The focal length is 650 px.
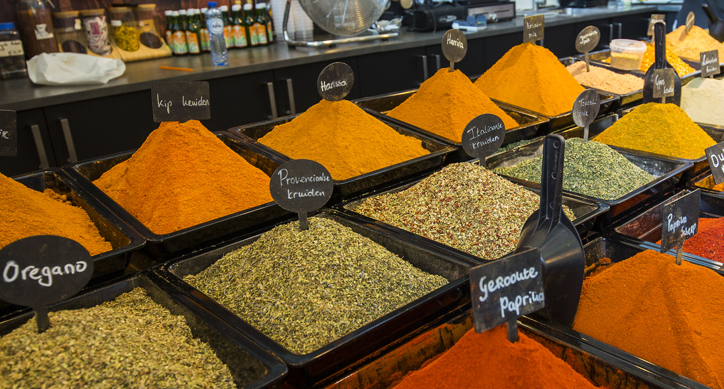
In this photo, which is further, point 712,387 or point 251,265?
point 251,265

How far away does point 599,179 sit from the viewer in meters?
1.39

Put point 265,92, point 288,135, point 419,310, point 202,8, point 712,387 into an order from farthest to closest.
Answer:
point 202,8 > point 265,92 > point 288,135 > point 419,310 > point 712,387

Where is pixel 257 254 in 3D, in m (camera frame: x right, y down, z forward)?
(-0.17, 0.10, 1.16)

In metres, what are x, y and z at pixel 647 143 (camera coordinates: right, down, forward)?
(0.73, -0.13, 1.60)

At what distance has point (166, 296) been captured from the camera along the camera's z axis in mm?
1075

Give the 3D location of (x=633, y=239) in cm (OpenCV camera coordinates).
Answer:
(53, 9, 121)

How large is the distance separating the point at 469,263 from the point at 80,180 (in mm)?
885

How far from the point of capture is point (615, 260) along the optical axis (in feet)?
3.99

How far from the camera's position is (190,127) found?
1485mm

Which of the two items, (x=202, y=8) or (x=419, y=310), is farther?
(x=202, y=8)

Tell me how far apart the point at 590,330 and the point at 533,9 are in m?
4.37

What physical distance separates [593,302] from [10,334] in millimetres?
832

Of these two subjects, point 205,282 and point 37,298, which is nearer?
point 37,298

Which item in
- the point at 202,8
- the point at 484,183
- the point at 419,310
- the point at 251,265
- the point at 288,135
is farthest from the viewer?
the point at 202,8

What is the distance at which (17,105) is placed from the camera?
254 cm

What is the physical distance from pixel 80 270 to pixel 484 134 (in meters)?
0.82

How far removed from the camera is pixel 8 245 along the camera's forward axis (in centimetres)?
87

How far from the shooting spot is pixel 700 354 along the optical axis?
86cm

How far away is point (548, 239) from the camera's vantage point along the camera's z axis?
37.3 inches

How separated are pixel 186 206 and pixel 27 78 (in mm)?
2158

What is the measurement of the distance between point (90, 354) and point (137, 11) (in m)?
2.91

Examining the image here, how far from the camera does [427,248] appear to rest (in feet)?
3.79
